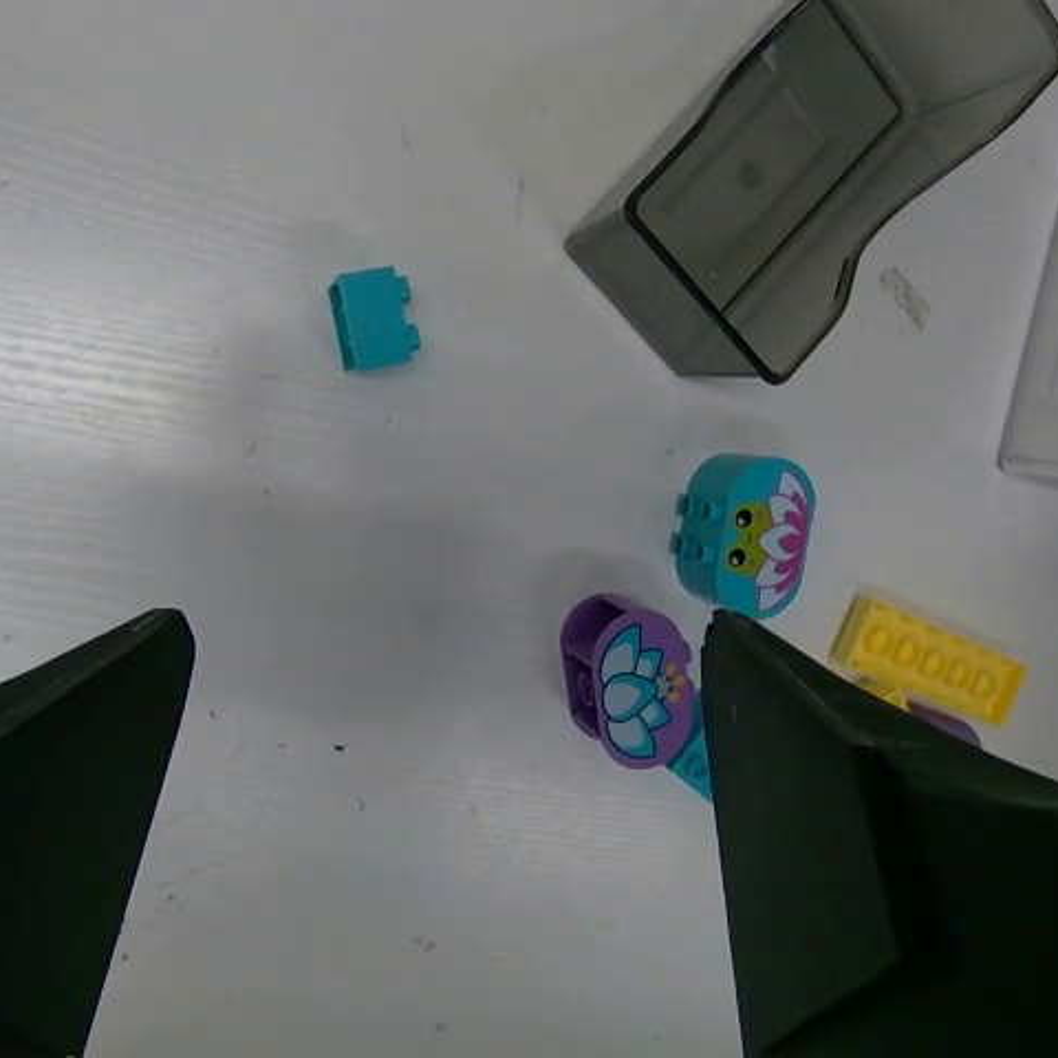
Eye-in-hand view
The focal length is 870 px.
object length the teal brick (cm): 3.2
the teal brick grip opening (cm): 2.3
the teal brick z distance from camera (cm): 28.4
